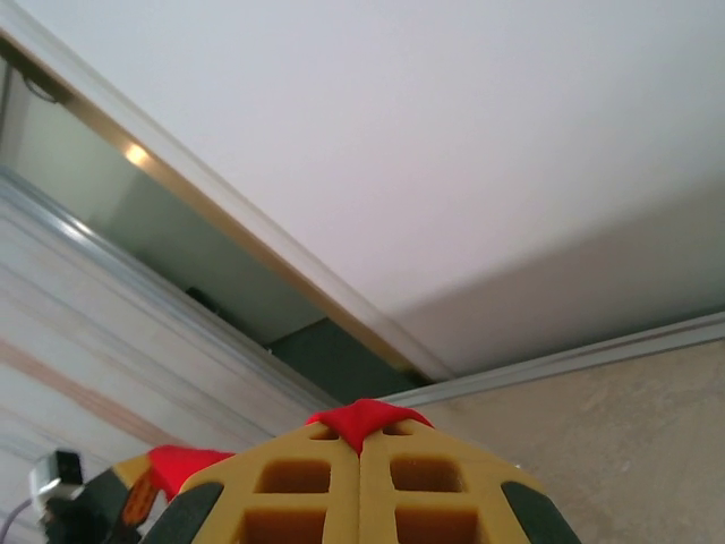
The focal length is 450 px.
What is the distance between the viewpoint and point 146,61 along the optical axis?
64.7 cm

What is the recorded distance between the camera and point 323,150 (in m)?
0.667

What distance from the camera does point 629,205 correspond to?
58.3 centimetres

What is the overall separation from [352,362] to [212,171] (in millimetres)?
2259

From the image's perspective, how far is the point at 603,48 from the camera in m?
0.465

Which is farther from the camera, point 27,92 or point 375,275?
point 27,92

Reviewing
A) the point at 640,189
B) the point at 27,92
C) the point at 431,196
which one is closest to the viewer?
the point at 640,189

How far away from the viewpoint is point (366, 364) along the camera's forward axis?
274.1 centimetres

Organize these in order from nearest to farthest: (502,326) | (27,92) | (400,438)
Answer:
1. (400,438)
2. (502,326)
3. (27,92)

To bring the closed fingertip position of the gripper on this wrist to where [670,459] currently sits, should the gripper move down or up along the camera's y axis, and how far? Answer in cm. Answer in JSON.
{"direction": "down", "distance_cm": 19.3}

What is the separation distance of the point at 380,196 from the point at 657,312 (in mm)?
471

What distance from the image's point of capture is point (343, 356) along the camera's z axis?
3.035 meters

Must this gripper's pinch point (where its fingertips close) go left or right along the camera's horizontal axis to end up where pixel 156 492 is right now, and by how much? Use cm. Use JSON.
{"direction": "left", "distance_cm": 22.2}

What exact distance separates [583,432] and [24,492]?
863 millimetres

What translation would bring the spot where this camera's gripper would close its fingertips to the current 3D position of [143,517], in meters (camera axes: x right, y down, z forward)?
(-0.230, 0.229, 0.375)

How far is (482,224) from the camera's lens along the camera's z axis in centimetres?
67.8

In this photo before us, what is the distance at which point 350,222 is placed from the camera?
0.759 m

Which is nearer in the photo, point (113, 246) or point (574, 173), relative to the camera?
point (574, 173)

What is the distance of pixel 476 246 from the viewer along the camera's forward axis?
71.1cm

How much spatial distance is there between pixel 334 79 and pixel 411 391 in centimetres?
66.6

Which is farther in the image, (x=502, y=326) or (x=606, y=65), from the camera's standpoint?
(x=502, y=326)

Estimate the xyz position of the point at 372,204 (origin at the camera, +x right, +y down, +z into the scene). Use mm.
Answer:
(20, -103, 714)

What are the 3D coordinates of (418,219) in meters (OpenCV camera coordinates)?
(0.093, -0.079, 0.708)

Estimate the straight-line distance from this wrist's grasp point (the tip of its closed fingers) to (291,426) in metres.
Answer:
1.020

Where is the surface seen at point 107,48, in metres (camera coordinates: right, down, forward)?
(-0.373, -0.326, 0.653)

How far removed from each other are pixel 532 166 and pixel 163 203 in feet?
9.848

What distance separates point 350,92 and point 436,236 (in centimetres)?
26.2
